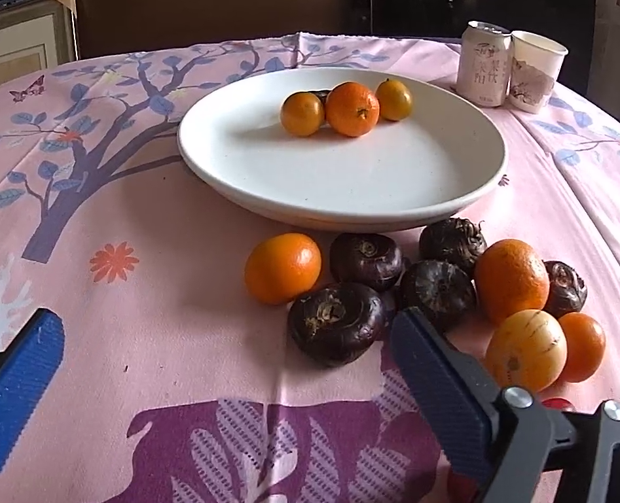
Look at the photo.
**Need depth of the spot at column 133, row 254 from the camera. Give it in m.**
0.231 m

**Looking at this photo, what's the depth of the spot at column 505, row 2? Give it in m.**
1.011 m

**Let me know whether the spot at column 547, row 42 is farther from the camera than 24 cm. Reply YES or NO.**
YES

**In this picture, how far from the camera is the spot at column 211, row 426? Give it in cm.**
16.3 cm

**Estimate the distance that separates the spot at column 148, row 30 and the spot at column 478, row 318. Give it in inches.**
44.2 in

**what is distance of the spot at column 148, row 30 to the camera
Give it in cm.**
94.5 cm

